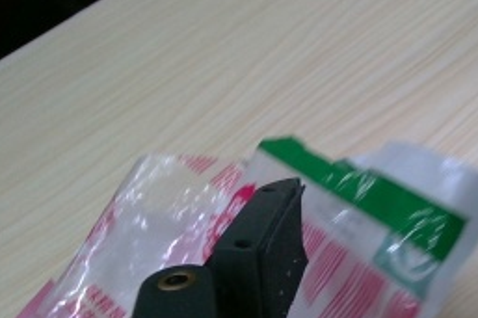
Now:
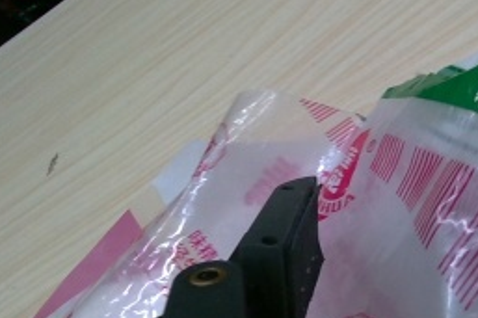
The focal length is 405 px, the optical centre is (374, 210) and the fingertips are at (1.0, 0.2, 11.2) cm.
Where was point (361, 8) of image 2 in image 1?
[276, 91]
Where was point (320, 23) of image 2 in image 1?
[241, 103]
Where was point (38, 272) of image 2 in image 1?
out of view
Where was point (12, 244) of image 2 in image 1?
out of view
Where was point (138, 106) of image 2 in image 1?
[65, 178]
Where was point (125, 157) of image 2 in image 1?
[51, 227]
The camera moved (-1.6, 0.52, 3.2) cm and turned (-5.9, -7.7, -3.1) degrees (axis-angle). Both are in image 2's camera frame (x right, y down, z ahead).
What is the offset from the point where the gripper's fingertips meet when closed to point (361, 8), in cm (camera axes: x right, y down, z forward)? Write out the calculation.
In image 1: (276, 91)
Lens distortion: small
Corrected for the turn = (276, 91) rotated by (5.9, 7.7, 3.1) degrees = (337, 44)
Parallax in y = 44 - 8 = 36 px
Pixels from centre = 44 - 210 = -166 px
Depth = (focal length × move down - pixels from centre × move ahead) / parallax = (405 × 0.52 - (-166) × 3.2) / 36 = (210.6 - (-531.2)) / 36 = 741.8 / 36 = 20.6 cm
Right of the camera = (x - centre x) × depth / focal length = (361 - 374) × 20.6 / 405 = -0.7 cm
Down from the camera = (y - centre y) × depth / focal length = (8 - 210) × 20.6 / 405 = -10.3 cm
From the fingertips = (right, down, depth) - fingertips = (-0.7, -10.3, 20.6) - (1.0, 0.2, 11.2) = (-1.7, -10.5, 9.4) cm
Between the fingers? no
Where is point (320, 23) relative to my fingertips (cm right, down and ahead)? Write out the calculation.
In image 1: (241, 103)
Lens distortion: small
Corrected for the turn = (241, 103) rotated by (5.9, 7.7, 3.1) degrees = (303, 56)
Parallax in y = 56 - 23 = 33 px
Pixels from centre = 56 - 210 = -154 px
Depth = (focal length × move down - pixels from centre × move ahead) / parallax = (405 × 0.52 - (-154) × 3.2) / 33 = (210.6 - (-492.8)) / 33 = 703.4 / 33 = 21.3 cm
Right of the camera = (x - centre x) × depth / focal length = (320 - 374) × 21.3 / 405 = -2.8 cm
Down from the camera = (y - centre y) × depth / focal length = (23 - 210) × 21.3 / 405 = -9.8 cm
From the fingertips = (right, down, depth) - fingertips = (-2.8, -9.8, 21.3) - (1.0, 0.2, 11.2) = (-3.8, -10.0, 10.1) cm
Between the fingers? no
